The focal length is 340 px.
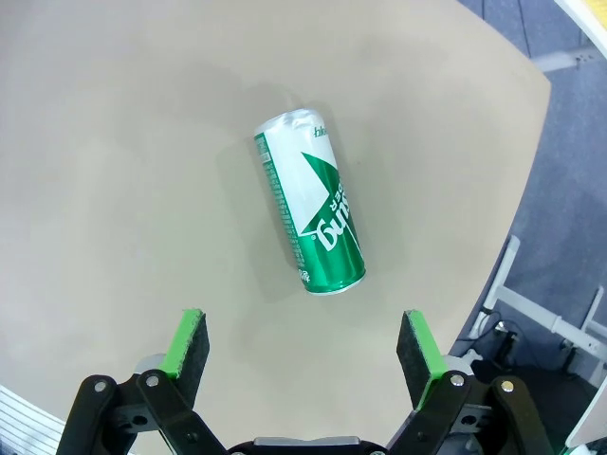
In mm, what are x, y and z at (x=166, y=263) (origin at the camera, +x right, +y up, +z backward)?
(-118, -25, -276)

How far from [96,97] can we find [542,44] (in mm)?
1810

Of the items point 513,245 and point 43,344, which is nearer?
point 43,344

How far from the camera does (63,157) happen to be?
0.794 ft

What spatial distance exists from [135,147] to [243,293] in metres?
0.15

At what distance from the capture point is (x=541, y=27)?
1161 millimetres

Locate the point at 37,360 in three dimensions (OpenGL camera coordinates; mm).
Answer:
(-286, -135, -268)

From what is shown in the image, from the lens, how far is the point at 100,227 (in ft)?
0.85

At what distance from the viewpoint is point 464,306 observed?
335 millimetres

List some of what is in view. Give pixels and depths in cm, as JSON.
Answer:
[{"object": "green can", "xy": [311, 214], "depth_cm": 23.5}]

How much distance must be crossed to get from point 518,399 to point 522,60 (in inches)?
14.67

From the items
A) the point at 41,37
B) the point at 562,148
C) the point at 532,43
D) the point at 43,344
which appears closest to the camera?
the point at 41,37

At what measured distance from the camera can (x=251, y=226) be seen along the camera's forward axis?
283 millimetres

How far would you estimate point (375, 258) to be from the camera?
0.31 m

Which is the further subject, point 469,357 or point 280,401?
point 469,357

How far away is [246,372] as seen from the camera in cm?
30.8

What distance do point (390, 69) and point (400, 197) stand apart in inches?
4.60

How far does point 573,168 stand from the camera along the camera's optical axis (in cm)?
132.1
